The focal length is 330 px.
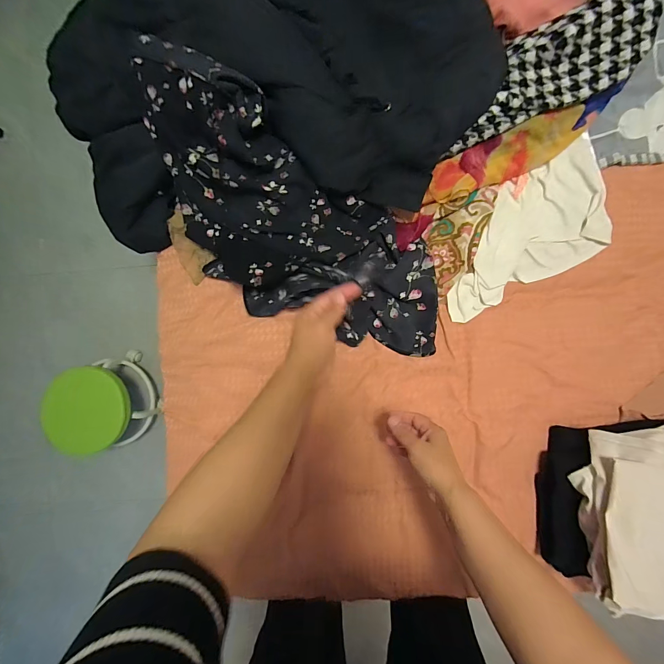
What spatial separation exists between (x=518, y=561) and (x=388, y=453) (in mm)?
272

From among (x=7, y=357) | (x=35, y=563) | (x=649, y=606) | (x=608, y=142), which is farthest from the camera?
(x=35, y=563)

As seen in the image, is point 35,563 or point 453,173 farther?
point 35,563

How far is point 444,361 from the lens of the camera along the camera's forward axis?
581mm

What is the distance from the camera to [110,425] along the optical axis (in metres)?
0.936

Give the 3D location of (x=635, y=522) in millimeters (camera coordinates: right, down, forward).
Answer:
(398, 250, 436)

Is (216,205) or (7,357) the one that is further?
(7,357)

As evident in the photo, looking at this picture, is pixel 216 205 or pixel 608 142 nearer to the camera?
pixel 216 205

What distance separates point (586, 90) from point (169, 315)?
2.484 ft

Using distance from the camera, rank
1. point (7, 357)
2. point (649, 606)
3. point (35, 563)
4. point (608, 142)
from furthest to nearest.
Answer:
point (35, 563) → point (7, 357) → point (608, 142) → point (649, 606)

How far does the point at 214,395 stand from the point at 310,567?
13.43 inches

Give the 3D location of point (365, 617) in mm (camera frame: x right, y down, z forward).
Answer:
(105, 888, 1031)

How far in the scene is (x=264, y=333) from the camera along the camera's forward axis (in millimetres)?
606

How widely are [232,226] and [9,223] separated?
1.178 meters

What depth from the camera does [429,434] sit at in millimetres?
447

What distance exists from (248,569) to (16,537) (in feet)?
4.144

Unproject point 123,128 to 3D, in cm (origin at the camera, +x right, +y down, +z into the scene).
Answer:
(-31.6, -30.8, 50.4)

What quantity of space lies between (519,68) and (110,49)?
58.4 cm

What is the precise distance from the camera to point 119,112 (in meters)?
0.500

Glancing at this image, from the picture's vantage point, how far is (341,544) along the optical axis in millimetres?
576

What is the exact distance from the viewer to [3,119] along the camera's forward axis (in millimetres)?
1221

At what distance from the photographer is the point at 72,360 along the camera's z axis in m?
1.208

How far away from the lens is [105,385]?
2.989 feet
